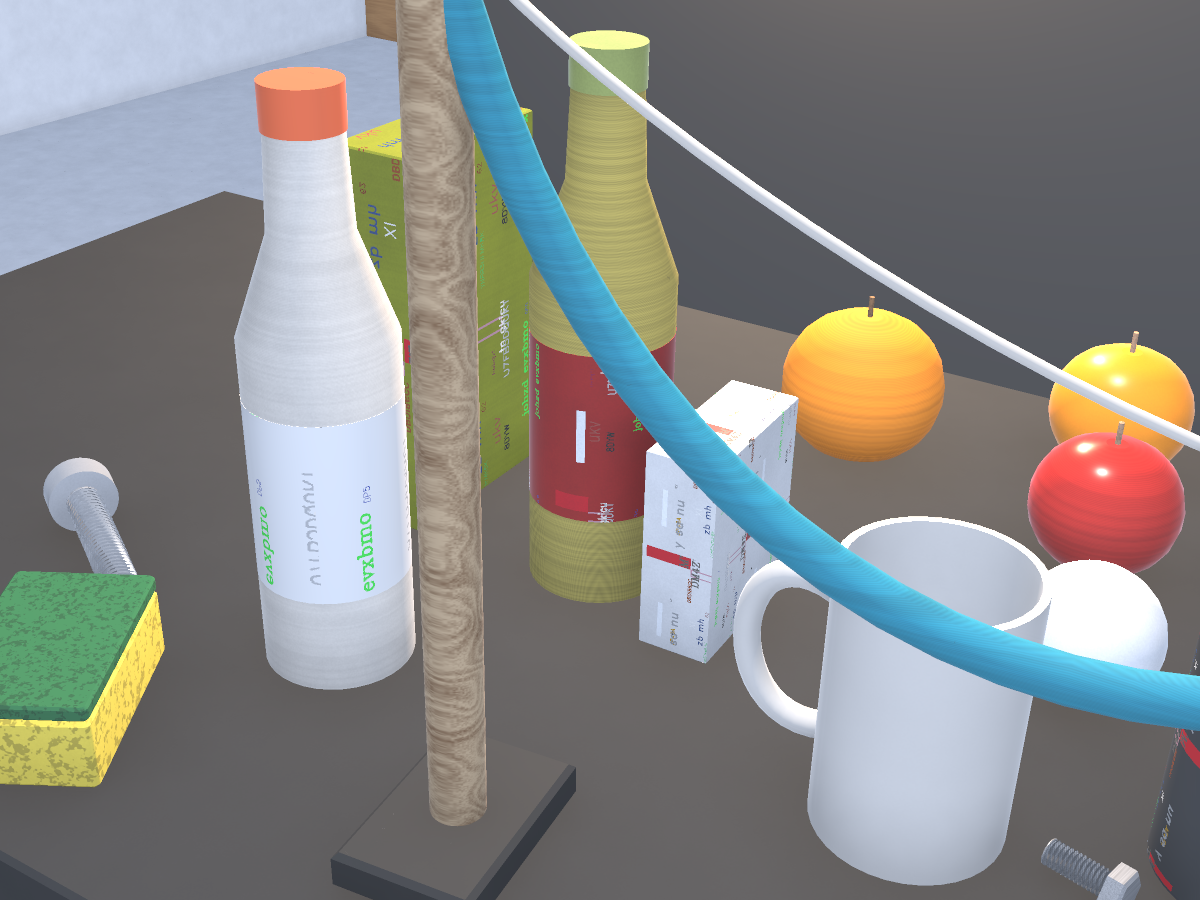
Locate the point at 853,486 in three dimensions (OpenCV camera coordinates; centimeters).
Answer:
(12.3, 1.8, 74.4)

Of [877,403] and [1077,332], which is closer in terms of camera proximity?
[877,403]

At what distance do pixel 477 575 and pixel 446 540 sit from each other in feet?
0.060

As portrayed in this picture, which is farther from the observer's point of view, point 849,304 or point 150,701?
point 849,304

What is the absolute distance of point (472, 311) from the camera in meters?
0.425

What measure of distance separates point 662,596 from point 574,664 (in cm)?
4.5

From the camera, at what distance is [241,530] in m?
0.697

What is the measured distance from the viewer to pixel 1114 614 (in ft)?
1.844

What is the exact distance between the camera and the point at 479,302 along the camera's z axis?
68.8 centimetres

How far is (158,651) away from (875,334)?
0.357 meters

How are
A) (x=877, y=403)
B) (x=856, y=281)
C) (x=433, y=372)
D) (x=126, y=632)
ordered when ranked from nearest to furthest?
(x=433, y=372) < (x=126, y=632) < (x=877, y=403) < (x=856, y=281)

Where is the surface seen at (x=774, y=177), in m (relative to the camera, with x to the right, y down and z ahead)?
(0.136, -0.212, 1.188)

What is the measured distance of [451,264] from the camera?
0.413 metres

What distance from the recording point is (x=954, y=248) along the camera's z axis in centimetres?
113.3

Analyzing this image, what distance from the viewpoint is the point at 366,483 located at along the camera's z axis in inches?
21.94

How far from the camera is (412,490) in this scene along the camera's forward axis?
0.690m

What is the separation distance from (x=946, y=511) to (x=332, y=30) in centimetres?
481.2

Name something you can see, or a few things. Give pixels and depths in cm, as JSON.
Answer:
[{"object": "bottle", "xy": [323, 406], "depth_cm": 53.6}]
